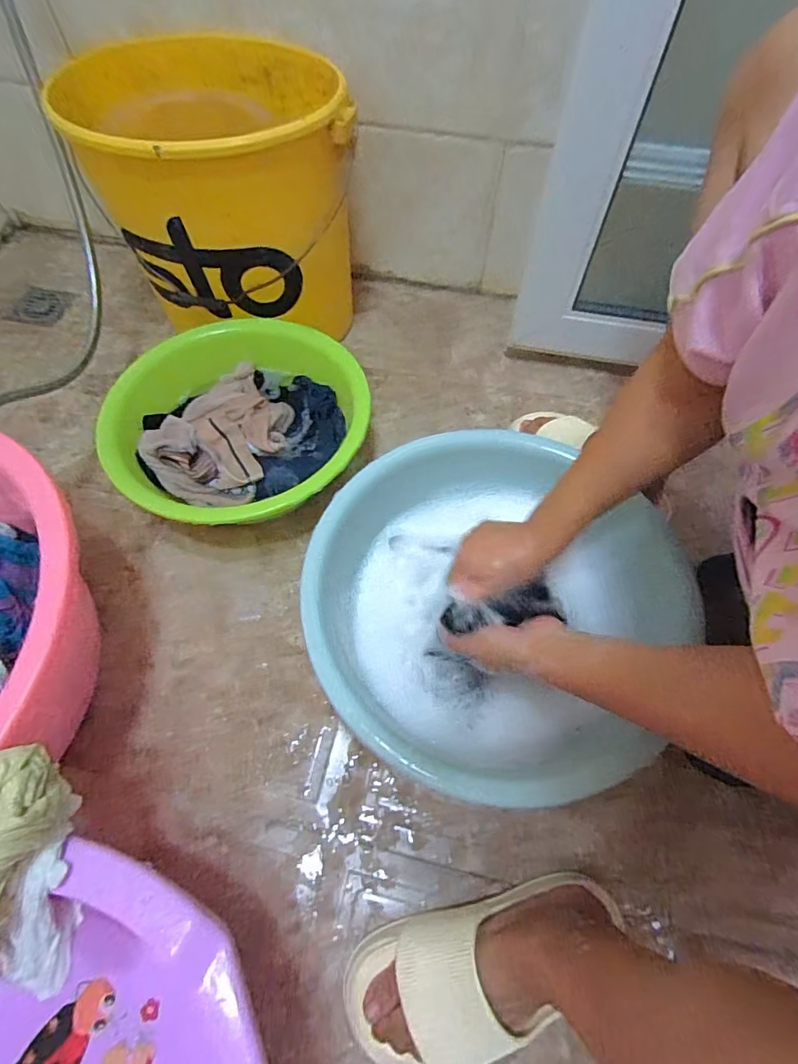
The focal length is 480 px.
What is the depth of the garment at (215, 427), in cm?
66.1
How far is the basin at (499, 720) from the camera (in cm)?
51.6
